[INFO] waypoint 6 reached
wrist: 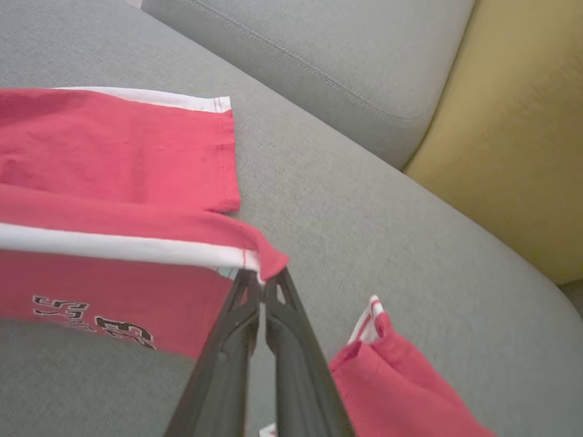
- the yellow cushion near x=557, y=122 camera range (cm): 35.7
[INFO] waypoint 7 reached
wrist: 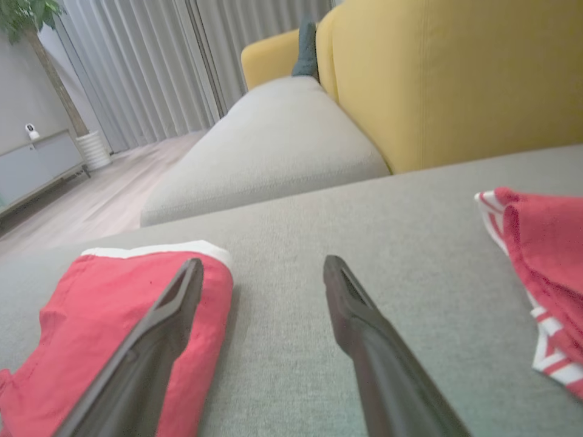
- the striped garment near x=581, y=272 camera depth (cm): 17.4
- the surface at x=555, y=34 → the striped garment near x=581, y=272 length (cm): 42.8
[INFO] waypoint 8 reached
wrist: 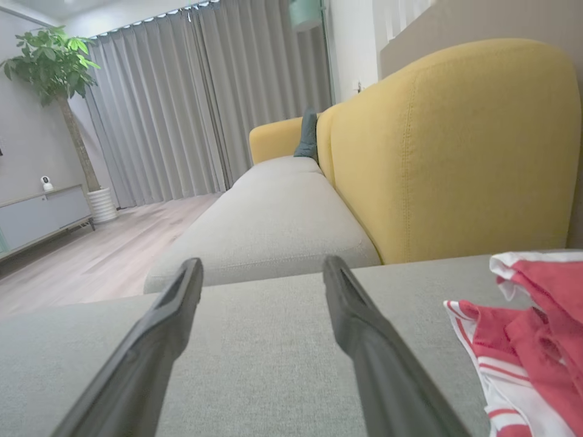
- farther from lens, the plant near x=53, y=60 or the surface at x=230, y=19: surface at x=230, y=19
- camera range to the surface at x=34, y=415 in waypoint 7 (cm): 14.4
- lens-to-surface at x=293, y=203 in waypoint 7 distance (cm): 39.8
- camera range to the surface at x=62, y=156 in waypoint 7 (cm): 254.2
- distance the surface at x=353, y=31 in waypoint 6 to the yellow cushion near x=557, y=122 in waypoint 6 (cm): 33.4
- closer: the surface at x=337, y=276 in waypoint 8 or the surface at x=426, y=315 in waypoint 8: surface at x=337, y=276 in waypoint 8
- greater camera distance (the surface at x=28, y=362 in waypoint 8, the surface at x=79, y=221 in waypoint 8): surface at x=79, y=221 in waypoint 8
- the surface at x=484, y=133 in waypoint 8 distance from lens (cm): 51.6
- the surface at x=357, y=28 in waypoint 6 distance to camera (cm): 54.5
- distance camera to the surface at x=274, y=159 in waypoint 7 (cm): 65.4
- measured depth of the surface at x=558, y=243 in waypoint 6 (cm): 45.3
